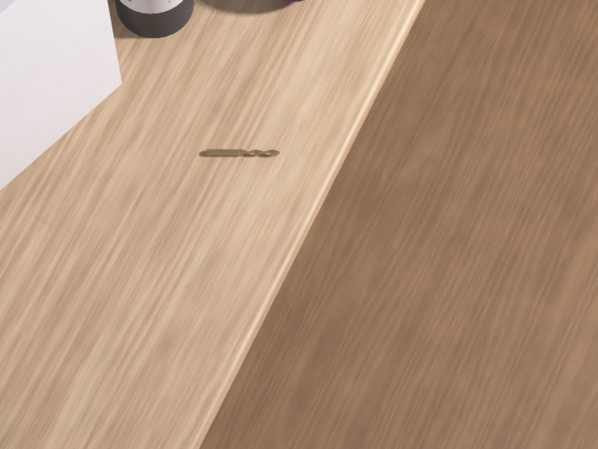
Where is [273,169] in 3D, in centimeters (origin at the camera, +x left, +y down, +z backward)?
(1.9, -4.1, -129.4)

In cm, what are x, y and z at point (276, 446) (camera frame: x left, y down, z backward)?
(2.6, 26.3, -208.0)

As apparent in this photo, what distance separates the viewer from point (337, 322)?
2137mm

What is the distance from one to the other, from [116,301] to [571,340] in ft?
3.270

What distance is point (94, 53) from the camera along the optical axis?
4.068 feet

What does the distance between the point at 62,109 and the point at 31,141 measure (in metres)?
0.032

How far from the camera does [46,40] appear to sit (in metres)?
1.167

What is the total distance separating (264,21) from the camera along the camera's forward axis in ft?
4.388

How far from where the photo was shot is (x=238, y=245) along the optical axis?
4.173 ft

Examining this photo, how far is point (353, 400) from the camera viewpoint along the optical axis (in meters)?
2.102

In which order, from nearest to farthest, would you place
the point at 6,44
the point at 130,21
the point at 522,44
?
the point at 6,44, the point at 130,21, the point at 522,44

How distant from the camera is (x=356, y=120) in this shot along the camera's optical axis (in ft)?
4.296

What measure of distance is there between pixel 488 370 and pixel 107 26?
1.015 metres

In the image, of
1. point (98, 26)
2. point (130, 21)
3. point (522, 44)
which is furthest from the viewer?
point (522, 44)

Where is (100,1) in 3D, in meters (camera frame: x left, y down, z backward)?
(0.135, -0.151, -1.188)

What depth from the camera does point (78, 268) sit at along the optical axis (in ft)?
4.146

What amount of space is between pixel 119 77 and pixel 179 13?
0.065 m

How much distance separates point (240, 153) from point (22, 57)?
0.204 meters

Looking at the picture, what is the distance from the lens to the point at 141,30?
1.321 metres

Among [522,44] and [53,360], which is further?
[522,44]

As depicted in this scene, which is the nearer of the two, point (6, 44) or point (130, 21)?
point (6, 44)

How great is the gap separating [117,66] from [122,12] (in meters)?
0.050
